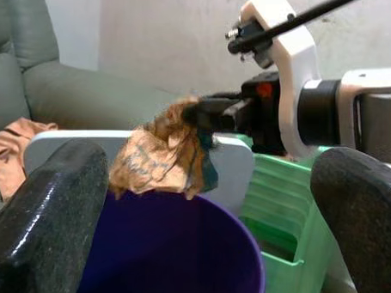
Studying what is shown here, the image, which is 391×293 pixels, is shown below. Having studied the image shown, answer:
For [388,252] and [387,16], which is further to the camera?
[387,16]

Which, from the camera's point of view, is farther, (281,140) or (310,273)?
(310,273)

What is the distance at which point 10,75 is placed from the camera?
3.297ft

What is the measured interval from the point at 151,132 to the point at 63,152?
0.890 ft

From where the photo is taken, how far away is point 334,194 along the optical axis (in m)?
0.093

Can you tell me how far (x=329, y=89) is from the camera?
0.235 m

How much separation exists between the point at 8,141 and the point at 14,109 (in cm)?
17.4

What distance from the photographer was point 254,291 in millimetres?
390

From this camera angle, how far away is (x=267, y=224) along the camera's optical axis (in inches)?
34.80

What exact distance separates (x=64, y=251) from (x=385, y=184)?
0.068 meters

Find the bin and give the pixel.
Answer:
(165,265)

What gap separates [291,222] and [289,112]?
675mm

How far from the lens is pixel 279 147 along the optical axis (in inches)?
10.56

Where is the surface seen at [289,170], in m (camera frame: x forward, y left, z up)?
(0.834, -0.224, -0.057)

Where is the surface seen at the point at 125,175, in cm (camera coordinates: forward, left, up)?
(33.1, 6.7, -2.8)

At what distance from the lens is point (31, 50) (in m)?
1.075

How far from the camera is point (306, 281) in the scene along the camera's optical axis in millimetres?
862
